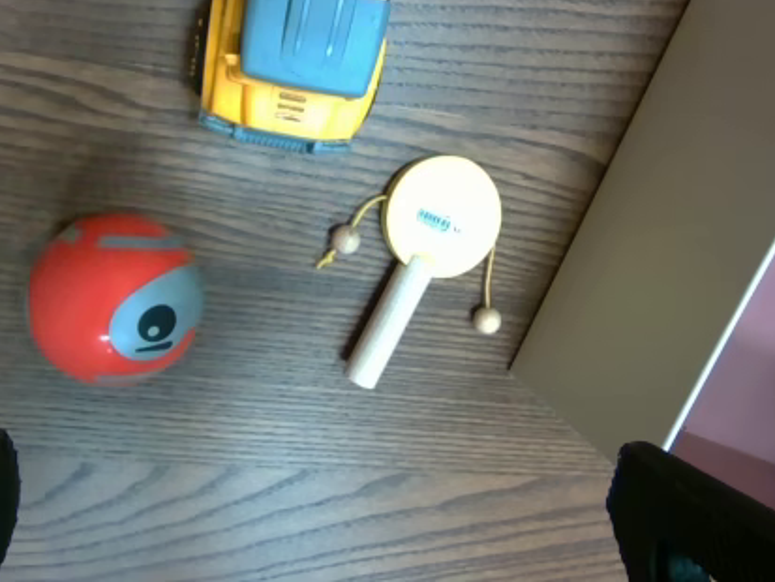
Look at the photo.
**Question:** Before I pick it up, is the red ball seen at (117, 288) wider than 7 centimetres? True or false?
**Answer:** False.

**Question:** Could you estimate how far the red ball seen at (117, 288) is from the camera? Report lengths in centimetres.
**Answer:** 18.5 centimetres.

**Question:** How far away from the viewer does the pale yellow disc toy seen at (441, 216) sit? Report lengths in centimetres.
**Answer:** 24.8 centimetres.

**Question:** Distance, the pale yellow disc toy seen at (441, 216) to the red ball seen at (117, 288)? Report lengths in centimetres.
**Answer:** 13.0 centimetres.

